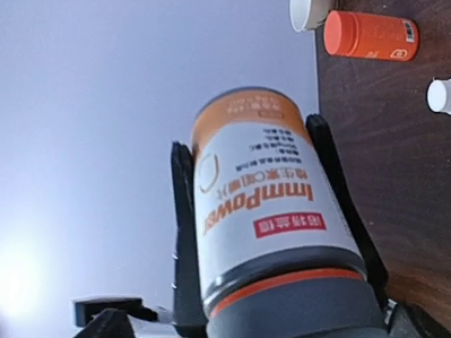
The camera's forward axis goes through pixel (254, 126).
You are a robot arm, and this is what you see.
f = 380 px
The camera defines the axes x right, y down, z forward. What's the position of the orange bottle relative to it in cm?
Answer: (11.0, -10.3, 40.8)
